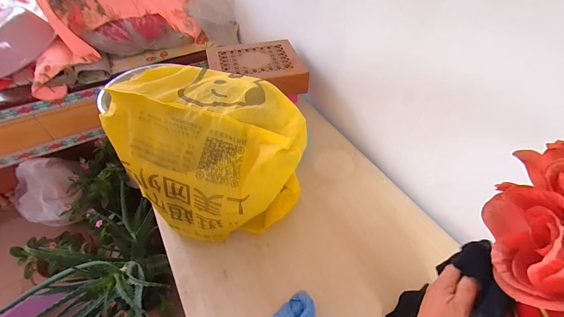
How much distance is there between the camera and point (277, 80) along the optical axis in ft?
2.669

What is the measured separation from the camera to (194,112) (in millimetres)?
490

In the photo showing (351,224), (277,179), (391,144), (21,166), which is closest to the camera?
(277,179)

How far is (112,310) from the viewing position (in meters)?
0.914

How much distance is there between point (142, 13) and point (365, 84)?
1004 millimetres

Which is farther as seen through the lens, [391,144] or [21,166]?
[21,166]

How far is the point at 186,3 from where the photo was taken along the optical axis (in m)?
1.309

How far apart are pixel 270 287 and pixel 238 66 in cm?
65.4

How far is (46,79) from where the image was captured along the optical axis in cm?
110.7

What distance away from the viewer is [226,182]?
1.622ft

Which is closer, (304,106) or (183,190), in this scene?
(183,190)

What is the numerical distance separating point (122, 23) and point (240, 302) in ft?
3.929

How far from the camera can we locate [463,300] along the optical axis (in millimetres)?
335

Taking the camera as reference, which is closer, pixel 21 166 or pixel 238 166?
pixel 238 166

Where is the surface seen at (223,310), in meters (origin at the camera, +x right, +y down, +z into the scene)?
(-0.121, 0.315, 0.556)

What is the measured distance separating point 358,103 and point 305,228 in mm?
412

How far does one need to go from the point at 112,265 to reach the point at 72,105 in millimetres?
853

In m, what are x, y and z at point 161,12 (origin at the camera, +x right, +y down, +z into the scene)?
(-0.520, -0.633, 1.164)

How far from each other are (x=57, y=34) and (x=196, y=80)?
100.1cm

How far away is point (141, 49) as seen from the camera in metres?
1.267

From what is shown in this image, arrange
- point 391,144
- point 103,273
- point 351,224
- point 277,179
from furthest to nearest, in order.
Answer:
point 103,273, point 391,144, point 351,224, point 277,179

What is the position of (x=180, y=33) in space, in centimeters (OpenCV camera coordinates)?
(-48.4, -59.4, 127.8)

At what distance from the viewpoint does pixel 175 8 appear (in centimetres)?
126.6
